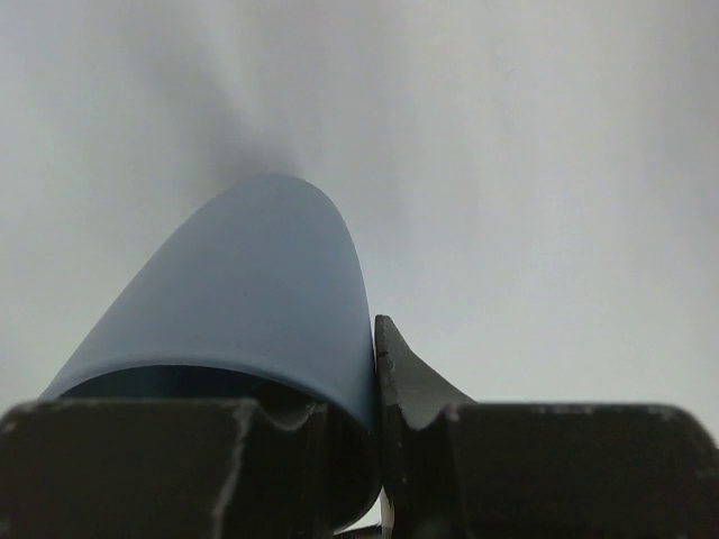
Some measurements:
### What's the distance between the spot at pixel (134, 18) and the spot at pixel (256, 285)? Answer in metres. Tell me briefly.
Close to 0.159 meters.

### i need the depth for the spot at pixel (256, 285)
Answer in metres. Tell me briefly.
0.090 meters, roughly.

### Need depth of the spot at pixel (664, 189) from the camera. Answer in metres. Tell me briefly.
That's 0.218 meters.

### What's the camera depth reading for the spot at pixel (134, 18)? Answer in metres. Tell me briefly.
I'd estimate 0.180 meters.

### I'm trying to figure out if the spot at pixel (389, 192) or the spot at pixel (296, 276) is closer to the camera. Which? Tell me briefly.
Looks like the spot at pixel (296, 276).

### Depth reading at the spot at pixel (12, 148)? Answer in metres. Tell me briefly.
0.193 meters or so.

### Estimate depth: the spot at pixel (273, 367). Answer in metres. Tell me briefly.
Roughly 0.076 meters from the viewpoint.

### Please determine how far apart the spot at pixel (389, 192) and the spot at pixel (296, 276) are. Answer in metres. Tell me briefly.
roughly 0.119 meters

